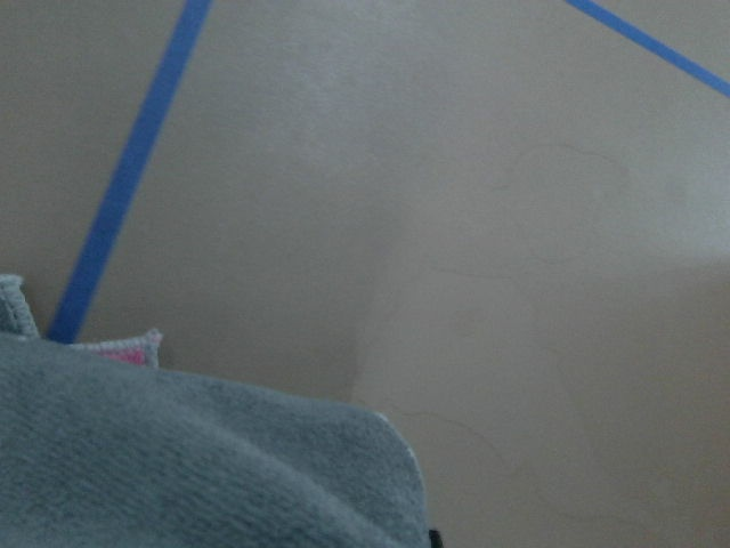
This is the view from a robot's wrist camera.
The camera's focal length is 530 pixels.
- What is the depth separation between pixel (55, 98) and pixel (645, 17), the farther of the two? Answer in millimeters.
- 134 mm.
- How far is pixel (560, 200) from where the picture was taken? Answer in millimeters.
- 295 mm.
- What's the distance from my viewpoint to pixel (553, 262)? Answer in millimeters.
- 287 mm.
- what depth is pixel (199, 200) at
Answer in millimeters.
- 221 mm.
- Tell me the distance from the viewpoint to pixel (611, 216). Answer in millimeters.
- 308 mm.
- What distance separates pixel (96, 79) from the camera? Answer in millimeters.
- 211 mm.
- Any idea how far pixel (560, 200) is from pixel (96, 79)? Answer in millimeters.
- 235 mm.
- How far do you reckon pixel (553, 262) is from pixel (55, 98)? Answer in millimeters.
- 246 mm.
